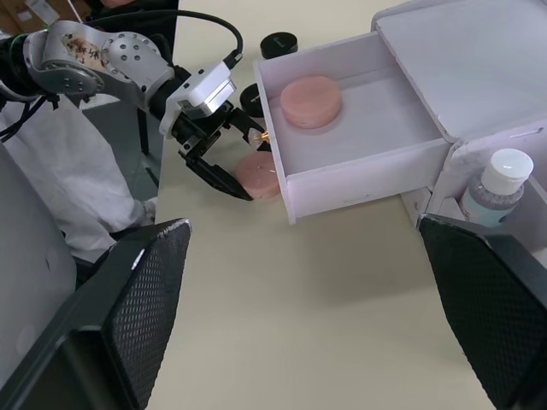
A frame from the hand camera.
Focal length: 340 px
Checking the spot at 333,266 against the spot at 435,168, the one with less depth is the spot at 435,168.
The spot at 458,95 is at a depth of 228 mm.
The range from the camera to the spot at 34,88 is 329 mm.
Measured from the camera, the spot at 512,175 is 193 mm away.
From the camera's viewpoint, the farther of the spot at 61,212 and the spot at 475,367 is the spot at 61,212.
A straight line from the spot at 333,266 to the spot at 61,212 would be 797 mm long.
